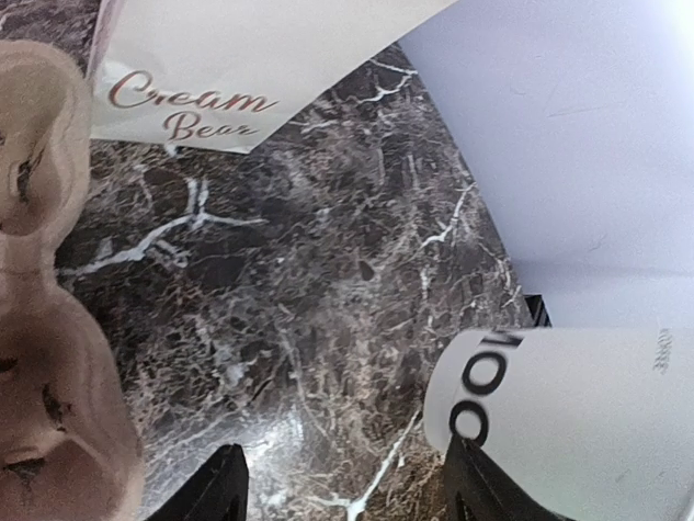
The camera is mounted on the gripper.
closest between the spot at pixel <579, 248> and the spot at pixel <90, 389>: The spot at pixel <90, 389>
lens-to-spot at pixel <350, 291> distance: 10.8 inches
distance from camera to the spot at pixel <399, 245>: 13.0 inches
the spot at pixel <413, 385> depth estimate: 11.7 inches
estimated depth of the spot at pixel <444, 248>: 15.2 inches
